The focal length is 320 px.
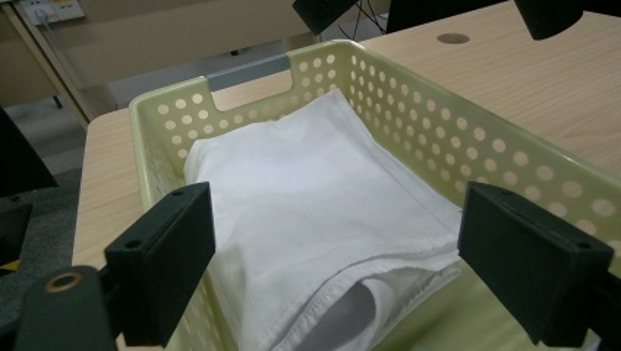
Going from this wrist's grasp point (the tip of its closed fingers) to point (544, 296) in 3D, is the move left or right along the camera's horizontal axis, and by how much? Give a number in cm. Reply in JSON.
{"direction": "right", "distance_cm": 4.1}

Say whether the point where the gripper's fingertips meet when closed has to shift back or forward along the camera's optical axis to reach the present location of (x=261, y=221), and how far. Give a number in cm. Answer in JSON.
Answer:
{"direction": "forward", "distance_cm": 8.9}

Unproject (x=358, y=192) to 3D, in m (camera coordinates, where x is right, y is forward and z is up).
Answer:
(0.035, 0.235, -0.012)

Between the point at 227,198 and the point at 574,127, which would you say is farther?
the point at 574,127

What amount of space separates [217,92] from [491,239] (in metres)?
0.42

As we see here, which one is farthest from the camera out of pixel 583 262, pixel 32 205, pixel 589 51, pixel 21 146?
pixel 32 205

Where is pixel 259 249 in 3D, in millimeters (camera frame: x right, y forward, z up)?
(-29, 181, -42)

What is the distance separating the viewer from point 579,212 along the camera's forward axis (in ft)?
0.55

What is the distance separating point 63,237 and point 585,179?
147.8 cm

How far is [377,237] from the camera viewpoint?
0.19 metres

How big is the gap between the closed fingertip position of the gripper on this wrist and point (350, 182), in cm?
13.3

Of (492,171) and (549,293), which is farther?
(492,171)

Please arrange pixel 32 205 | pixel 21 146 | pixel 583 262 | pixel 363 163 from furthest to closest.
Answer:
1. pixel 32 205
2. pixel 21 146
3. pixel 363 163
4. pixel 583 262

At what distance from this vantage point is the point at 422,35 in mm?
530

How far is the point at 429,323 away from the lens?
0.19m

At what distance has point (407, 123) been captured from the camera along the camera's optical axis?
26.7 cm

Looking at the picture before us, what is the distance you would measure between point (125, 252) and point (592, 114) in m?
0.43

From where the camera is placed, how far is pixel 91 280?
0.194 ft

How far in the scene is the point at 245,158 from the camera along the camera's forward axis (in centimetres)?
26.4

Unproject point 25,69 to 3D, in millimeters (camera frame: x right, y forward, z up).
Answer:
(-1148, 1273, 430)

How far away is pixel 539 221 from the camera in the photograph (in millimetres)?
72

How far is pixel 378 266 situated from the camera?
0.491 feet

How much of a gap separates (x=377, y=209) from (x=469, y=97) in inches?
9.49

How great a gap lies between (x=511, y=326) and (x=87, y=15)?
164.6cm

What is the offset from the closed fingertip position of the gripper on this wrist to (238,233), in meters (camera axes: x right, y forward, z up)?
(-0.053, 0.077, -0.027)

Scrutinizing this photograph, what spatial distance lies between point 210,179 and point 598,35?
58.8 centimetres

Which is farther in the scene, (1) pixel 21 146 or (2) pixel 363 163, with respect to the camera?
(1) pixel 21 146
